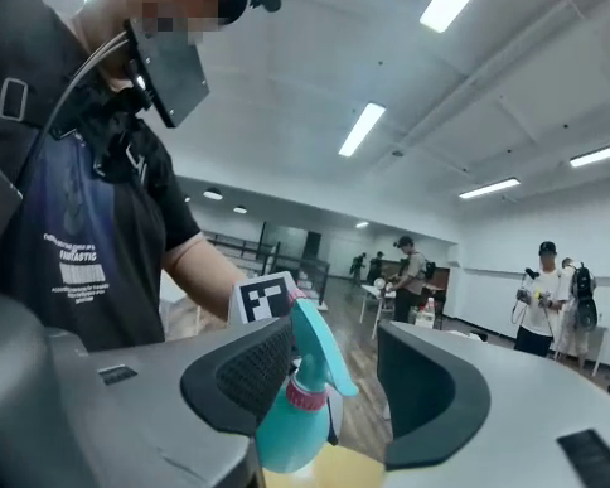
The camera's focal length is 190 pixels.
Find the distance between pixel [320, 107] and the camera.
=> 3.447 meters
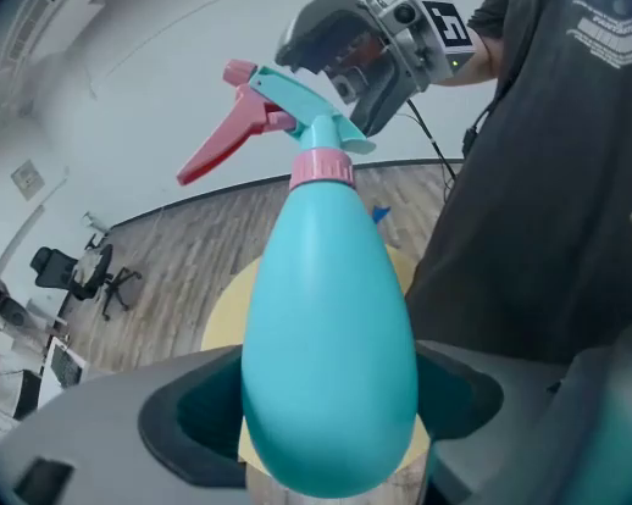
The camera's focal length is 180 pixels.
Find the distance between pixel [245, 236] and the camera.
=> 2.049 meters
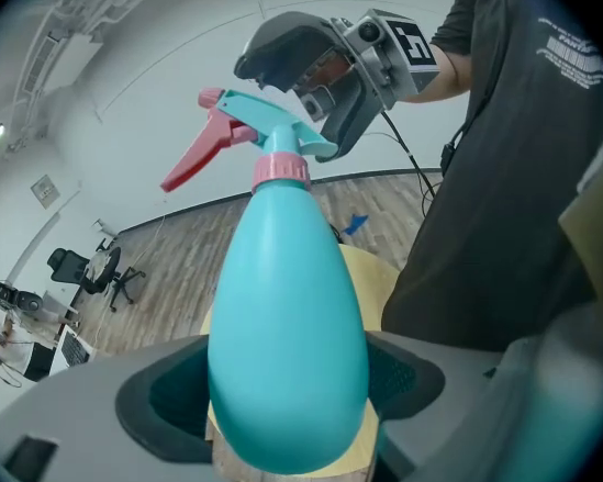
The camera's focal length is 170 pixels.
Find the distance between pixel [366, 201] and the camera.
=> 2.189 meters
